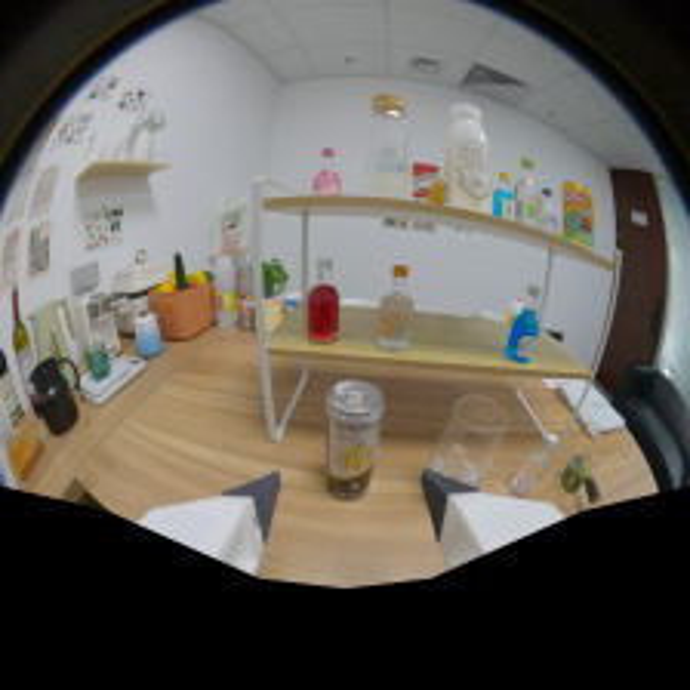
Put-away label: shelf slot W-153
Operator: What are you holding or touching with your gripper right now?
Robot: Nothing
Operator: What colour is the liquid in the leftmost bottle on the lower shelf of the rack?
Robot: The liquid in that bottle is red.
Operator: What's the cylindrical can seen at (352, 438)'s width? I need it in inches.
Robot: 1.9
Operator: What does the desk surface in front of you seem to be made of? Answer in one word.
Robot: Wood
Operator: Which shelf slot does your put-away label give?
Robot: The label gives shelf slot W-153.
